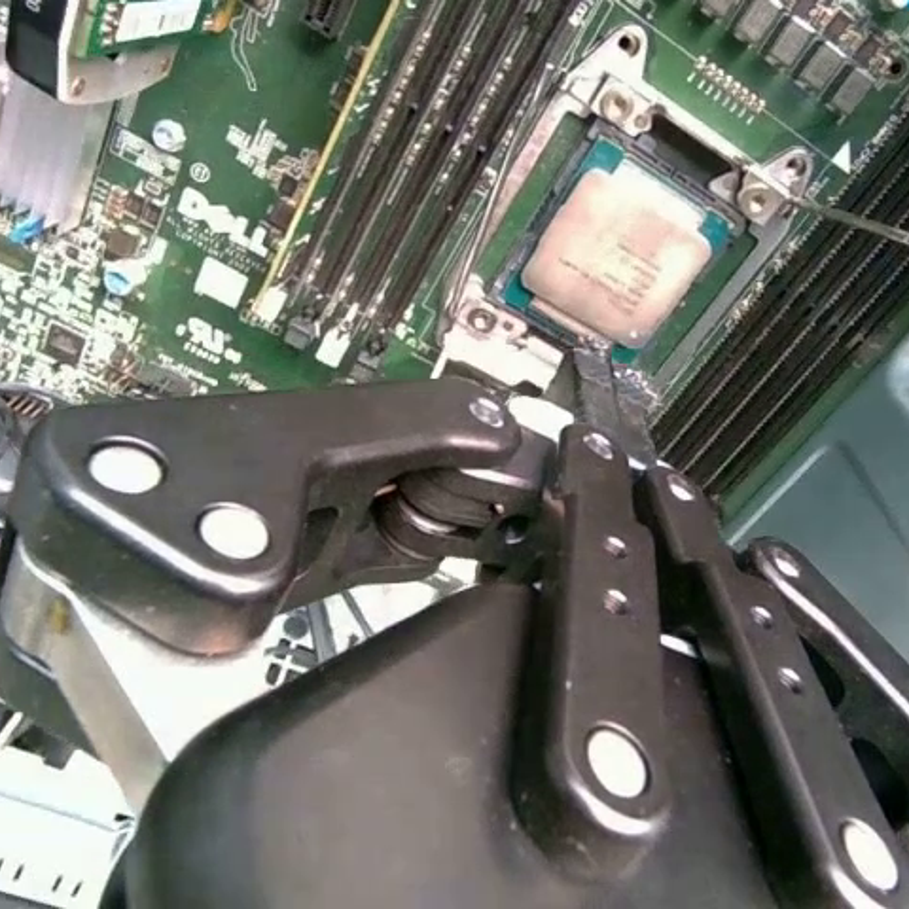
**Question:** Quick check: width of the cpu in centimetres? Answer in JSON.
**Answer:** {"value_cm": 4.3}

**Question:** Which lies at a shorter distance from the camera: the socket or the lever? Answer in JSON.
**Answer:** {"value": "lever"}

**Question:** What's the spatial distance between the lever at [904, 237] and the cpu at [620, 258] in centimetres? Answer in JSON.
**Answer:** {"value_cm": 7.5}

